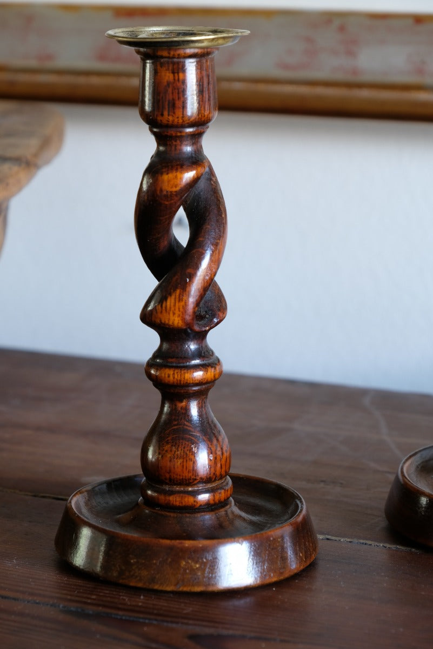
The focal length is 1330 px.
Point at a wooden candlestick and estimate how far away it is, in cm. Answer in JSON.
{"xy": [184, 370], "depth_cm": 61.9}
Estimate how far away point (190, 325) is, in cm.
61.5
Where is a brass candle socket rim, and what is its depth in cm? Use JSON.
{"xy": [175, 36], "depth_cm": 58.8}
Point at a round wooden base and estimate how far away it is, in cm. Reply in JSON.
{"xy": [187, 536], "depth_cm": 60.8}
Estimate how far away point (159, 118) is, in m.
0.607
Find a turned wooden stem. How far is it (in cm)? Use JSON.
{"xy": [183, 281], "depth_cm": 61.2}
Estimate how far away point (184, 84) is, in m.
0.603
